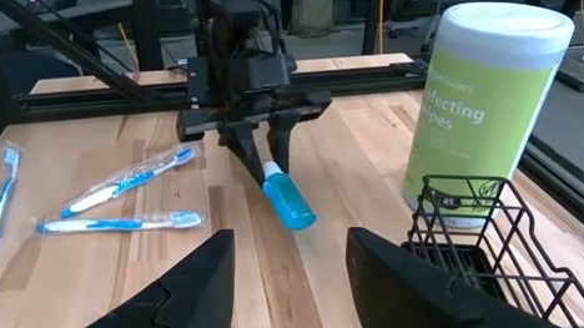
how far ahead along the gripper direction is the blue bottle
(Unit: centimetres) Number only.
27.6
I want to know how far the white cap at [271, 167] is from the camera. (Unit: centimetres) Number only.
44.7
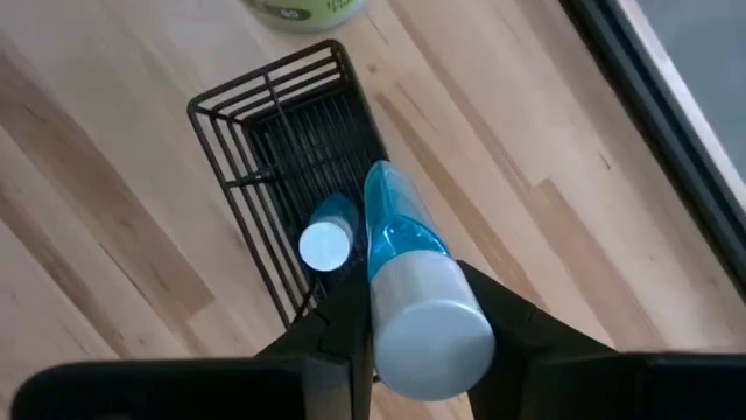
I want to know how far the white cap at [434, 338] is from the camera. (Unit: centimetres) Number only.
6.8
